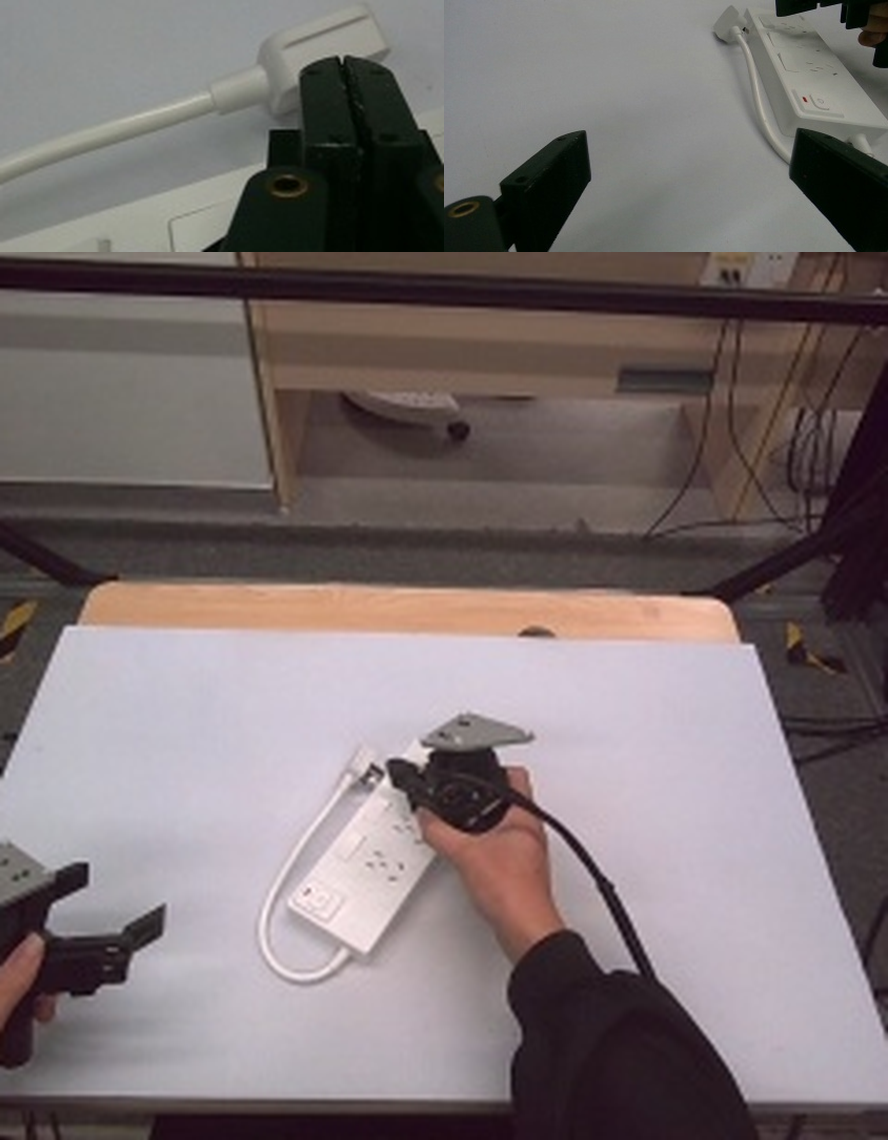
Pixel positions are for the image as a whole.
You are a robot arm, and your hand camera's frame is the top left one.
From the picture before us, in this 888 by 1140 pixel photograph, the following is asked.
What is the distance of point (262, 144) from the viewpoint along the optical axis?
0.16 metres

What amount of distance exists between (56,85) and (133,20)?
0.04m

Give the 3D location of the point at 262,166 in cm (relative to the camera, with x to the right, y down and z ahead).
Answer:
(1.0, 1.0, 12.9)

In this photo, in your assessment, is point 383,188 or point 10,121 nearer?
point 383,188

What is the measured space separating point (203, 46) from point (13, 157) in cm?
7.6

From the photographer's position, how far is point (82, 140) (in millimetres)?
149

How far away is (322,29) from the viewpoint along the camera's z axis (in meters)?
0.14

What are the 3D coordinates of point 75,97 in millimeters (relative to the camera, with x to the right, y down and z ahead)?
(-51, -11, 195)

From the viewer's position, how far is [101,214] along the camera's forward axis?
5.29 inches

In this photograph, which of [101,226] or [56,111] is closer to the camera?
[101,226]

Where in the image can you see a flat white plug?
(324, 54)

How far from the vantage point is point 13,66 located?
21.2 centimetres

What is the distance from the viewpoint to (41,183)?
6.87 inches

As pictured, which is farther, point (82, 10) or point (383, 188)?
point (82, 10)

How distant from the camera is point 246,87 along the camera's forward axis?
0.15m

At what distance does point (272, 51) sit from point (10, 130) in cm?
10.1

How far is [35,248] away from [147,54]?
89mm

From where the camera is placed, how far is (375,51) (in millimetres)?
139
